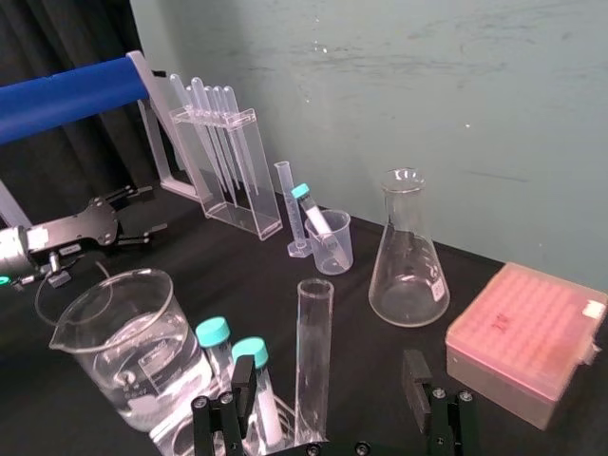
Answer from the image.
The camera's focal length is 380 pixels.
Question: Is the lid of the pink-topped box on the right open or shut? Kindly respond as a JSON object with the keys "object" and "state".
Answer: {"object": "pink-topped box", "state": "shut"}

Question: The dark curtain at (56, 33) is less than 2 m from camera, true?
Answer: yes

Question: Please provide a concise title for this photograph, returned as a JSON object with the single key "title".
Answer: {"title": "Laboratory Glassware and Robotic Grippers at a Black Work Surface"}

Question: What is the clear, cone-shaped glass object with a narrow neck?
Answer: It is an Erlenmeyer (conical) flask.

